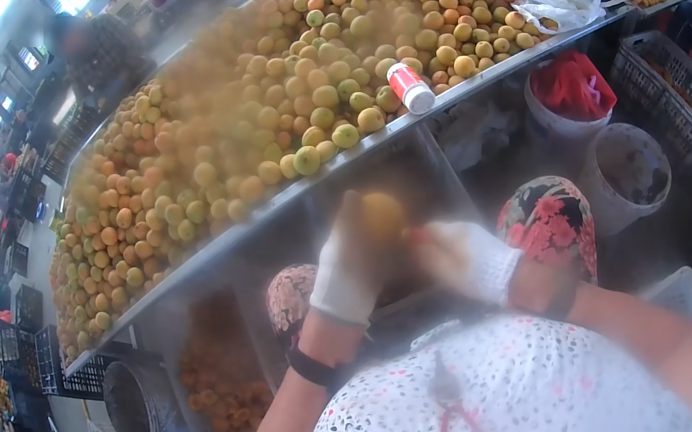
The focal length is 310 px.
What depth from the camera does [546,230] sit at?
35.1cm

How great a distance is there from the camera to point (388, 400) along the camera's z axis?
21.9 centimetres

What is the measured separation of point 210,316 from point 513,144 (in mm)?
1109

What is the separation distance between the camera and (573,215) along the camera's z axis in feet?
1.092

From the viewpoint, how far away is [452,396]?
200mm

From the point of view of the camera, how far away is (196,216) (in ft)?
1.942

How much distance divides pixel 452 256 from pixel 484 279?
3.7cm

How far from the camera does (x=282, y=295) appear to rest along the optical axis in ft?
1.558

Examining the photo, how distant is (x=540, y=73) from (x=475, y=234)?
0.740 metres

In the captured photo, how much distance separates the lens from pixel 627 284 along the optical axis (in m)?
0.598

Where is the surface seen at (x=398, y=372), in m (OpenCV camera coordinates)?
(0.042, 0.142, 0.253)

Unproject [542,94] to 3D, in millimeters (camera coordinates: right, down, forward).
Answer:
(558, -353, 720)

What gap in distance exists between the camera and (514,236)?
0.392 m

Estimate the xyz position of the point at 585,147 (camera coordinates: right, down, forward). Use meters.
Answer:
(0.638, -0.183, 0.645)

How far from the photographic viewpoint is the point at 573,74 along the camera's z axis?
0.598 meters
